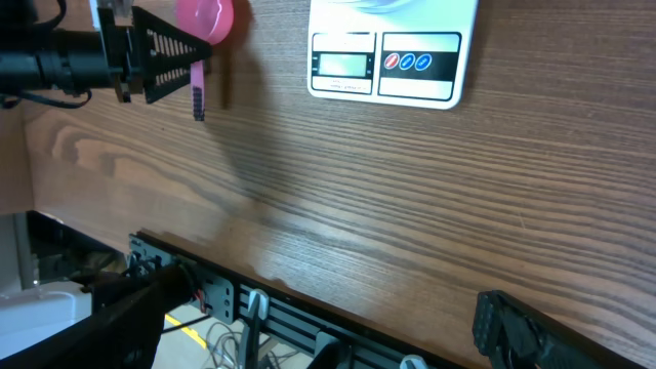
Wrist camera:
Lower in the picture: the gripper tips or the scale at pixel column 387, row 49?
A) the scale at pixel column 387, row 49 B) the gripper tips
B

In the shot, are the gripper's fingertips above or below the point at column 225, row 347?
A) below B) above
B

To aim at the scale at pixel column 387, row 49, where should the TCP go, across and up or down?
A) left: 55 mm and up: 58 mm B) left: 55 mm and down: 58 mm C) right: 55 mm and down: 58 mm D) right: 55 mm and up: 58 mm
D

